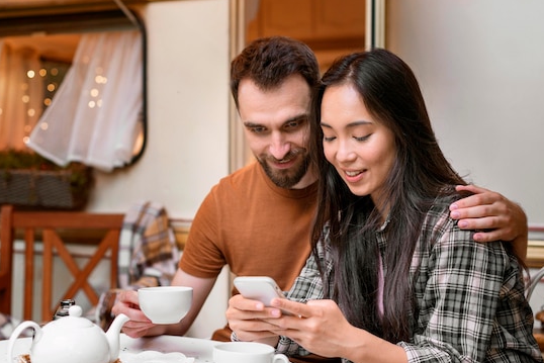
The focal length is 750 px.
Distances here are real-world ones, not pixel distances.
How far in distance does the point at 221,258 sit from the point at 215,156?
144 cm

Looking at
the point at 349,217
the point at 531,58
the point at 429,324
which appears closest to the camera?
the point at 429,324

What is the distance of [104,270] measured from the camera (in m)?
4.08

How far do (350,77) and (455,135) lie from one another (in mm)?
1586

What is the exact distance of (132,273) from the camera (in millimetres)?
3637

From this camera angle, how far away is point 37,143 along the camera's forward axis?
3.88m

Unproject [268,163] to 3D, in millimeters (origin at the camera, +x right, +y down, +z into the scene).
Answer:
(-11, -58, 2364)

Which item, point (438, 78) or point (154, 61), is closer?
point (438, 78)

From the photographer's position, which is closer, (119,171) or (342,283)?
(342,283)

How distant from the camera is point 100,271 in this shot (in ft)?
13.4

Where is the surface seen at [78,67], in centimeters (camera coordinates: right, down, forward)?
(-104, -62, 402)

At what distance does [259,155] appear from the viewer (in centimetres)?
238

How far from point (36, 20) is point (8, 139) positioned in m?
0.68

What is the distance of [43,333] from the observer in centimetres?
144

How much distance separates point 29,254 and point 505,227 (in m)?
2.75

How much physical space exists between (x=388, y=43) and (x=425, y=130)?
4.99 feet

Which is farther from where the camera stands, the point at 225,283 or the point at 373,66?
the point at 225,283

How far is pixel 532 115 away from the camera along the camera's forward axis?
3.19 m

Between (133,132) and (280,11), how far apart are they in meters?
2.00

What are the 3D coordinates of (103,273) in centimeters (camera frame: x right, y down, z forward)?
(-92, 51, 408)

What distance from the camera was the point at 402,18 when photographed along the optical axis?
332 cm

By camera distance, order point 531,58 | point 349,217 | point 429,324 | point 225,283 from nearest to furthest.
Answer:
point 429,324 < point 349,217 < point 531,58 < point 225,283

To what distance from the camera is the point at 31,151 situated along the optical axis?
162 inches
